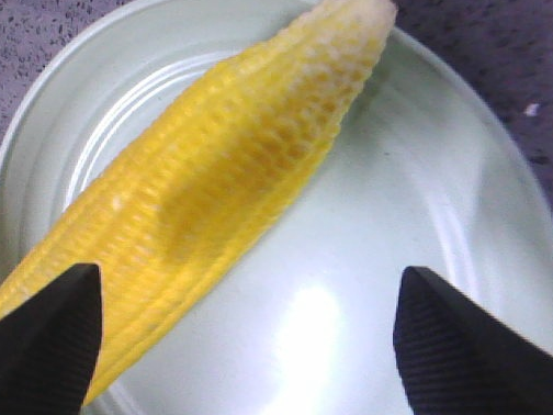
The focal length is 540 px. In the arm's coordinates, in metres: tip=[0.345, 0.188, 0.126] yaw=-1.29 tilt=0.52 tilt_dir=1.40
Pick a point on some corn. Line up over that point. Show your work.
Corn: at (189, 197)
Spot straight below the gripper: (321, 247)
Offset right in the picture ≈ -0.021 m
Offset up in the picture ≈ 0.021 m
Picture right, in the arm's axes = (cos(yaw), sin(yaw)) = (cos(-1.29), sin(-1.29)) = (0.277, -0.961)
Picture up, in the arm's axes = (-sin(yaw), cos(yaw)) = (0.961, 0.277)
Move = offset right * picture right + offset up * picture up = -0.021 * (0.277, -0.961) + 0.021 * (0.961, 0.277) = (0.014, 0.026) m
New position = tip + move = (0.345, 0.188) + (0.014, 0.026) = (0.359, 0.214) m
Length of the move = sqrt(0.014^2 + 0.026^2) = 0.030 m
Already lined up (within 0.02 m)? 0.030 >= 0.02, so no
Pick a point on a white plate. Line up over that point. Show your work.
White plate: at (279, 362)
Spot straight below the gripper: (321, 247)
Offset right in the picture ≈ -0.012 m
Offset up in the picture ≈ -0.039 m
Picture right, in the arm's axes = (cos(yaw), sin(yaw)) = (cos(-1.29), sin(-1.29)) = (0.277, -0.961)
Picture up, in the arm's axes = (-sin(yaw), cos(yaw)) = (0.961, 0.277)
Move = offset right * picture right + offset up * picture up = -0.012 * (0.277, -0.961) + (-0.039) * (0.961, 0.277) = (-0.041, 0.001) m
New position = tip + move = (0.345, 0.188) + (-0.041, 0.001) = (0.304, 0.189) m
Length of the move = sqrt((-0.041)^2 + 0.001^2) = 0.041 m
Already lined up (within 0.02 m)? 0.041 >= 0.02, so no
